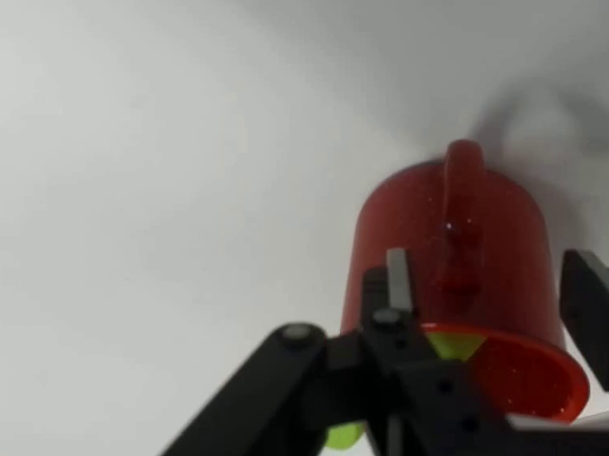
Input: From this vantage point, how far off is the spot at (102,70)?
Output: The spot at (102,70) sits about 23.0cm away.
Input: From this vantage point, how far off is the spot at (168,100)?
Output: The spot at (168,100) sits about 23.5cm away.
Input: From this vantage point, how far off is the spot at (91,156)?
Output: The spot at (91,156) sits about 26.5cm away.
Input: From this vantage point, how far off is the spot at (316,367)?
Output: The spot at (316,367) sits about 11.2cm away.
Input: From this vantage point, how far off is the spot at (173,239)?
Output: The spot at (173,239) sits about 30.0cm away.
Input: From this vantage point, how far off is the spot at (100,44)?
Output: The spot at (100,44) sits about 22.2cm away.
